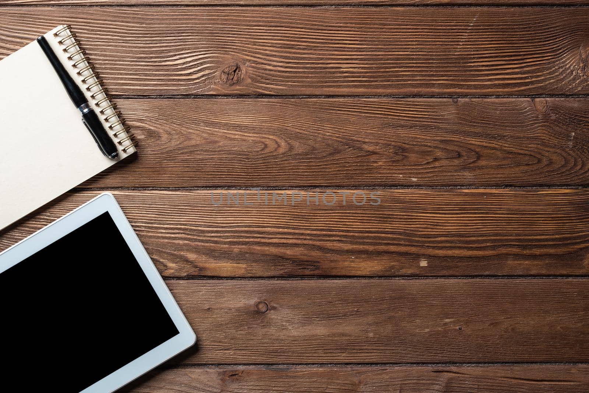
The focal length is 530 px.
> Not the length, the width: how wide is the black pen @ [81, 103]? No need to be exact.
Just about 13 millimetres.
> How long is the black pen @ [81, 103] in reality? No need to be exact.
Looks like 142 millimetres.
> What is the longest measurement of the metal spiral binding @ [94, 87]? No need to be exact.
Somewhere around 139 millimetres.
